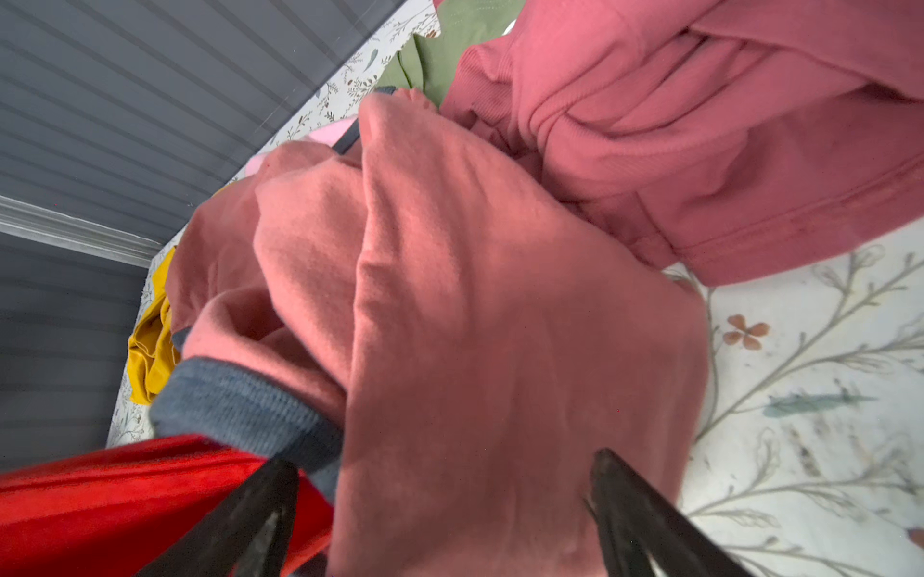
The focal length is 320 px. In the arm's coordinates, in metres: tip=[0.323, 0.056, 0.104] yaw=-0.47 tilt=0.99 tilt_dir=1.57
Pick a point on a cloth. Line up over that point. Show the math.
Cloth: at (720, 127)
Spot straight below the gripper: (546, 444)
Gap right in the picture ≈ 0.093 m
Gap up in the picture ≈ 0.104 m
Picture right, in the arm's axes = (cos(yaw), sin(yaw)) = (cos(-0.47), sin(-0.47)) = (0.892, -0.453)
Picture up, in the arm's axes = (-sin(yaw), cos(yaw)) = (0.453, 0.892)
Move = gap right × picture right + gap up × picture up = 0.093 × (0.892, -0.453) + 0.104 × (0.453, 0.892) = (0.130, 0.051) m
Goal = tip + move = (0.323, 0.056) + (0.130, 0.051) = (0.453, 0.107) m
Distance to move = √(0.130² + 0.051²) = 0.140 m
Lined up before moving (within 0.02 m)? 0.140 ≥ 0.02, so no
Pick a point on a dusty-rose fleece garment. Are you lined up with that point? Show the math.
Dusty-rose fleece garment: at (421, 297)
Spot straight below the gripper: (546, 444)
Gap right in the picture ≈ -0.003 m
Gap up in the picture ≈ 0.047 m
Picture right, in the arm's axes = (cos(yaw), sin(yaw)) = (cos(-0.47), sin(-0.47)) = (0.892, -0.453)
Picture up, in the arm's axes = (-sin(yaw), cos(yaw)) = (0.453, 0.892)
Move = gap right × picture right + gap up × picture up = -0.003 × (0.892, -0.453) + 0.047 × (0.453, 0.892) = (0.019, 0.043) m
Goal = tip + move = (0.323, 0.056) + (0.019, 0.043) = (0.342, 0.099) m
Distance to move = √(0.019² + 0.043²) = 0.047 m
Lined up (within 0.02 m)? 0.047 ≥ 0.02, so no
